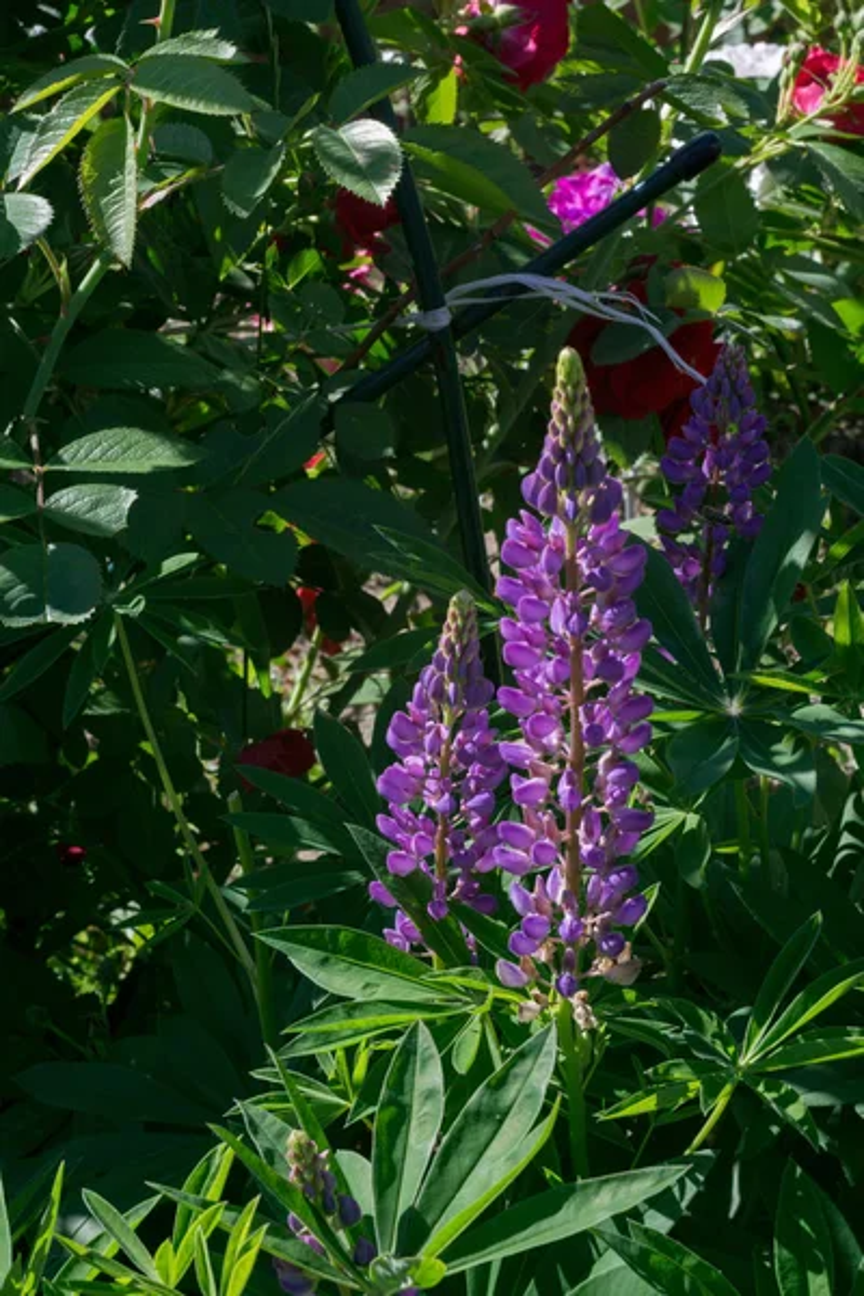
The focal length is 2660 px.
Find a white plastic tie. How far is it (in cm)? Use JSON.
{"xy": [564, 299], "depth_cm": 114.2}
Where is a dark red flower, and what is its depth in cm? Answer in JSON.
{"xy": [646, 368], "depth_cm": 128.8}
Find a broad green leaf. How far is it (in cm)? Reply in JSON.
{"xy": [560, 1215], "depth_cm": 88.0}
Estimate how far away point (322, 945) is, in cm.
96.8
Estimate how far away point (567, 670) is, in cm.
90.3
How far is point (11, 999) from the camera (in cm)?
140.4
